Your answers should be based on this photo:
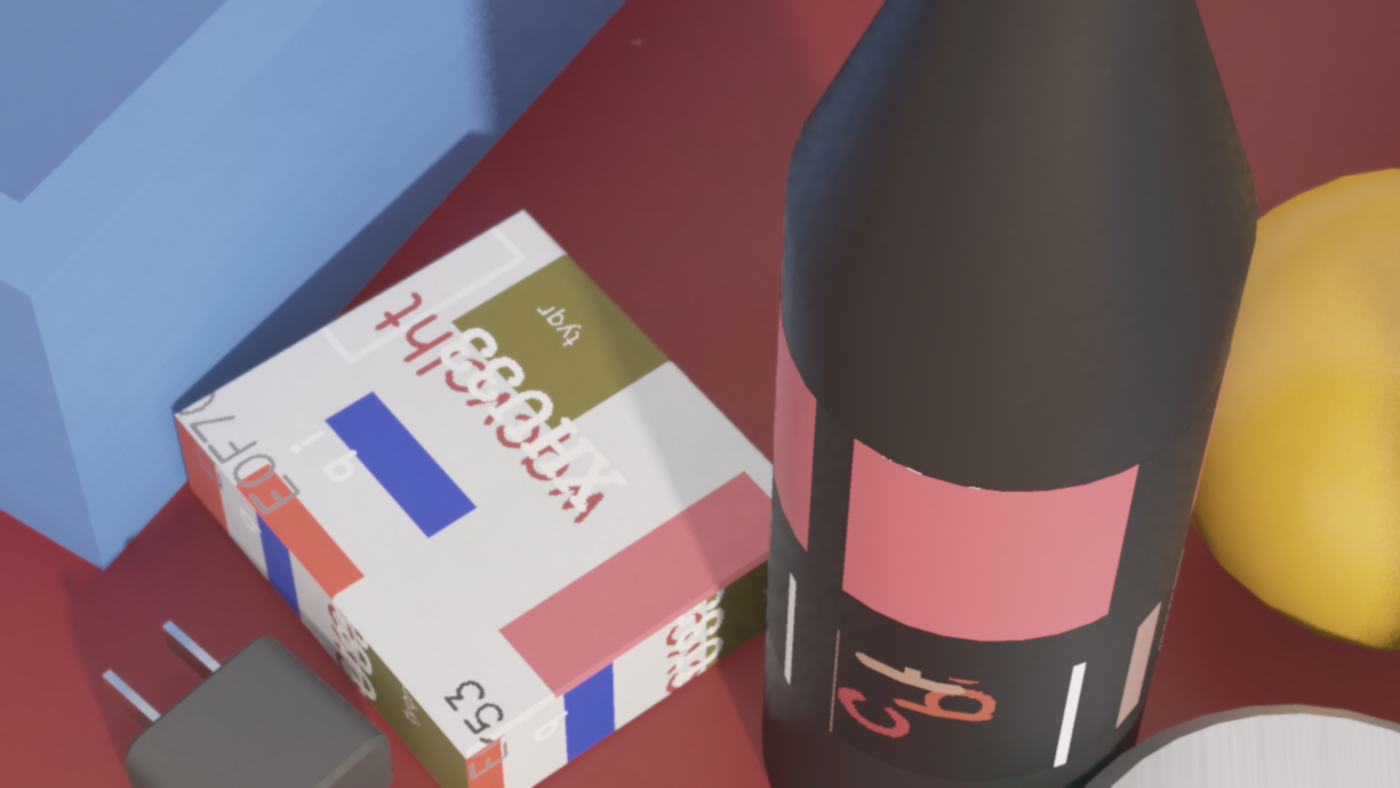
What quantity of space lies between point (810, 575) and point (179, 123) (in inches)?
5.02

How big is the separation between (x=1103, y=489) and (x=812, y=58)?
21.2 centimetres

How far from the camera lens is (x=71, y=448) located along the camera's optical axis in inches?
19.64

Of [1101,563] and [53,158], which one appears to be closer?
[1101,563]

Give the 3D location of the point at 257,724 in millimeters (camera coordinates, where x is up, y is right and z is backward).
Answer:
(-52, -69, -489)

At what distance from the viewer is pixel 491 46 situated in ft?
1.850

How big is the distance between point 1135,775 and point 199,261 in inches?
6.73

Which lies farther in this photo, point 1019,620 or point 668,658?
point 668,658

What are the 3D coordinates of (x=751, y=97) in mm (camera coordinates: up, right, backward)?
(56, 10, -591)

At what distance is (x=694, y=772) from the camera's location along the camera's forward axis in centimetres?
50.5

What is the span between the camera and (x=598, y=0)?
59.5 cm

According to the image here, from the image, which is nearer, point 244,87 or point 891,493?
point 891,493

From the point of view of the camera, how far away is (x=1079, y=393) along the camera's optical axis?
38.3 centimetres

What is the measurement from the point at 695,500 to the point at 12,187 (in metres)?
0.151

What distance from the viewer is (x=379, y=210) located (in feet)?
1.821

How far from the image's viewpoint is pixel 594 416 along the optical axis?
0.519 m

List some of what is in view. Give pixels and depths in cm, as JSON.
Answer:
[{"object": "box", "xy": [493, 507], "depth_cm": 50.8}]

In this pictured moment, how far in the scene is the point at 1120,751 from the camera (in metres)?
0.476
